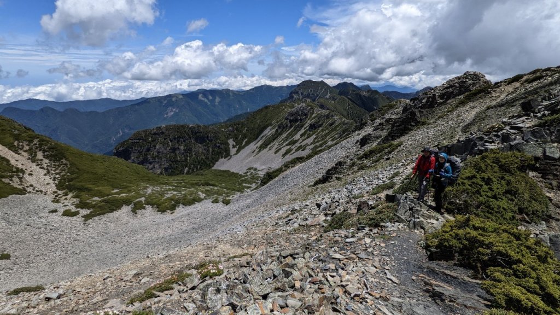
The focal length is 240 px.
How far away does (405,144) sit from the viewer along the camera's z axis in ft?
117

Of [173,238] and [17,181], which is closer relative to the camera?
[173,238]

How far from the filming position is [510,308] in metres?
7.00

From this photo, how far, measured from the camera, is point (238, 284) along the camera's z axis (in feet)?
31.4

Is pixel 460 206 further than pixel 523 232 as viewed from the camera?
Yes

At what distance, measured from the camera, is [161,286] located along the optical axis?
11.0 meters

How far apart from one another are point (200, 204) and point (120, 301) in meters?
57.2

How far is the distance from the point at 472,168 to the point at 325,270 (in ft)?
45.1

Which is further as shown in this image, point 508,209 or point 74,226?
point 74,226

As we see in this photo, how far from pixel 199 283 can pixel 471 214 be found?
14.7m

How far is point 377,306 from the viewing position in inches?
295

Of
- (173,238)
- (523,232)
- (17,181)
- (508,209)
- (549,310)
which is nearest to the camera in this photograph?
(549,310)

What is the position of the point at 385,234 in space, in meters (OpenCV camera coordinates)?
(5.46, 4.01, 12.41)

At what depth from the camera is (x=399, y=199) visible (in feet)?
50.1

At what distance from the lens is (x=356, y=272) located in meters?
9.41

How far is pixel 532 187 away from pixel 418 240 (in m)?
8.70

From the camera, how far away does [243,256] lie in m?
14.6

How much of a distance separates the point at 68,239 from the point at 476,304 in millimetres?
59896

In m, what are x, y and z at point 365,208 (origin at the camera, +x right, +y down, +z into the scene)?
(5.80, 3.49, 16.34)

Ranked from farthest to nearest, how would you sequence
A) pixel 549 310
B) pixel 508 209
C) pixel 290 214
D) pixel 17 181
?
1. pixel 17 181
2. pixel 290 214
3. pixel 508 209
4. pixel 549 310

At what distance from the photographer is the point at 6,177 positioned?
66.6m

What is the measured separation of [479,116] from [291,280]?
3558 centimetres

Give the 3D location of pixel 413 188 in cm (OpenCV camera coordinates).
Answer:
(974, 230, 1752)
